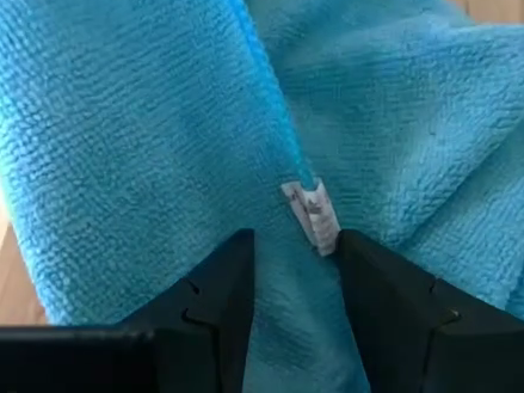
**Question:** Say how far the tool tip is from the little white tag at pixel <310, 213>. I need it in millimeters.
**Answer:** 12

